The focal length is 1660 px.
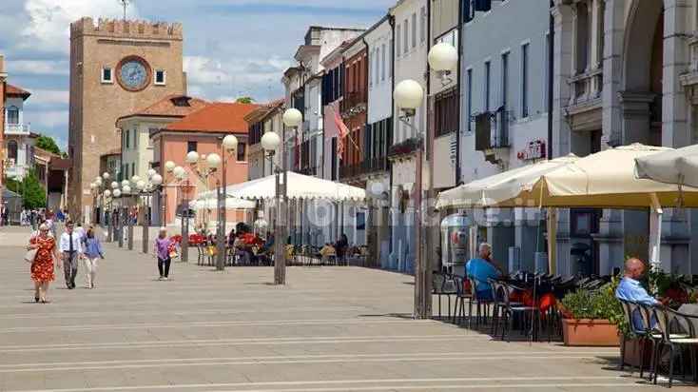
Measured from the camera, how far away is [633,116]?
3281 cm

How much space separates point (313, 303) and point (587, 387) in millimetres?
15519

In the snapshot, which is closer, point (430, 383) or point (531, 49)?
point (430, 383)

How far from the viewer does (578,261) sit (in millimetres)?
35969

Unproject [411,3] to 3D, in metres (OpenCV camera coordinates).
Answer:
(2.18, -6.73, 57.88)

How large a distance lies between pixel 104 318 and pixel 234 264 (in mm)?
28252

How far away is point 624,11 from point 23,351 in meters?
16.8

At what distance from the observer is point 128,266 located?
54188 millimetres

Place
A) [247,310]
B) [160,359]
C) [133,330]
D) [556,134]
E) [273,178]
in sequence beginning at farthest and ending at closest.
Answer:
[273,178] → [556,134] → [247,310] → [133,330] → [160,359]

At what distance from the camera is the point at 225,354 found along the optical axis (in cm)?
1961

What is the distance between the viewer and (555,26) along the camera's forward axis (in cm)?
3769

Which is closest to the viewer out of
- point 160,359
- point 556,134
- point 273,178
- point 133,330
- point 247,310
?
point 160,359

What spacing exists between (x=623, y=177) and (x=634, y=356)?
3.46m

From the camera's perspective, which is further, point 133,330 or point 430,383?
point 133,330

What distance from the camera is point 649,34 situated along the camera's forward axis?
3247 cm

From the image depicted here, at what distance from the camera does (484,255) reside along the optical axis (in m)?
25.5

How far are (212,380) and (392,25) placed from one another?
152 ft

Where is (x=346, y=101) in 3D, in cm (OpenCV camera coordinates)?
(-10, -415, 7262)

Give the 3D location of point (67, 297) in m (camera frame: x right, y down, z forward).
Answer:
(-5.77, 2.07, 33.91)

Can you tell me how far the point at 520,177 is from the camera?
73.7ft

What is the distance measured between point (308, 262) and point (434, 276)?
3068 cm

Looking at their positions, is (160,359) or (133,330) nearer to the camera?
(160,359)

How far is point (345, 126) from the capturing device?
70938 millimetres
